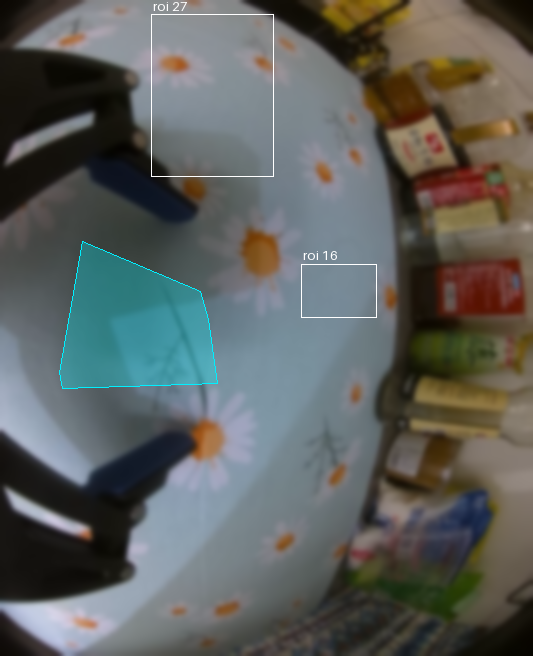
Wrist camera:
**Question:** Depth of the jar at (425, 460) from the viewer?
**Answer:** roughly 20.5 centimeters

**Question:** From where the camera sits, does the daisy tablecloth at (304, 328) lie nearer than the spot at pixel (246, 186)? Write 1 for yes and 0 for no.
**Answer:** 0

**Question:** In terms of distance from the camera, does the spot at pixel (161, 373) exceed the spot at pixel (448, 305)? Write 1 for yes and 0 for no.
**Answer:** 0

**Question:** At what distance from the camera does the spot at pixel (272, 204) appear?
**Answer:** roughly 14.4 centimeters

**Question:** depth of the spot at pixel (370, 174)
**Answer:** roughly 22.3 centimeters

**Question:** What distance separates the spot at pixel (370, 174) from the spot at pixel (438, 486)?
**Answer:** roughly 34.6 centimeters

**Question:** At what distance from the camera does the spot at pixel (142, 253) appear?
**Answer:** roughly 10.1 centimeters

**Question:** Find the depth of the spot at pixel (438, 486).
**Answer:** roughly 18.9 centimeters

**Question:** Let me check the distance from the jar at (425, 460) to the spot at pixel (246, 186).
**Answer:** roughly 29.6 centimeters

